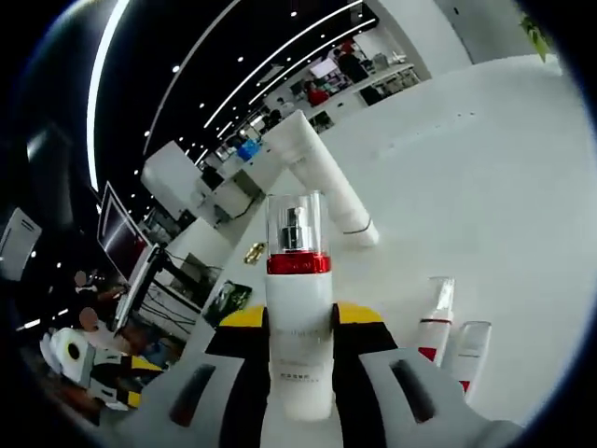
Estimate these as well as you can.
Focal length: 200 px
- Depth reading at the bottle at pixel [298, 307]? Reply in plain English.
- Its depth is about 0.3 feet.
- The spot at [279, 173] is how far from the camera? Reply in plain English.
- The camera is 9.6 feet from the spot at [279, 173].
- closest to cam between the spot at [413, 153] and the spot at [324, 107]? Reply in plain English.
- The spot at [413, 153] is nearer.
